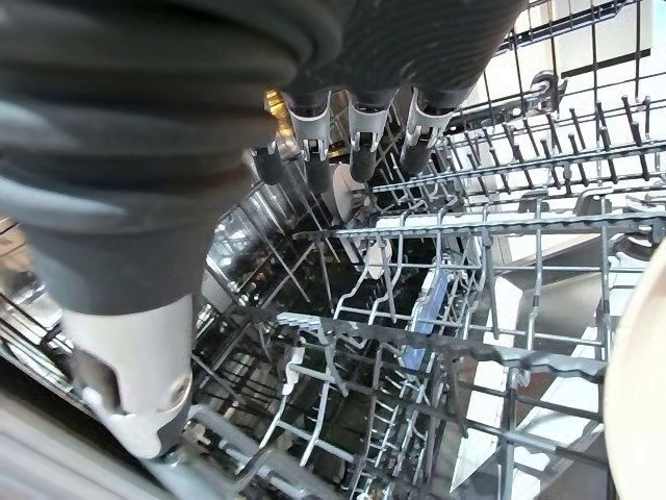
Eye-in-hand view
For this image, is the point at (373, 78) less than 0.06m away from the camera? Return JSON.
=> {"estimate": false}
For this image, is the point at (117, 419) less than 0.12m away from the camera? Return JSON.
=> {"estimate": true}
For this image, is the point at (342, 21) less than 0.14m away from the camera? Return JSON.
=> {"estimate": true}
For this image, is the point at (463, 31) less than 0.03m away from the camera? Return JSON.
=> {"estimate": false}
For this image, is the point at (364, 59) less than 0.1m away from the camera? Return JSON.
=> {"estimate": true}
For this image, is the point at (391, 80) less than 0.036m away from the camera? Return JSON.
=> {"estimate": false}
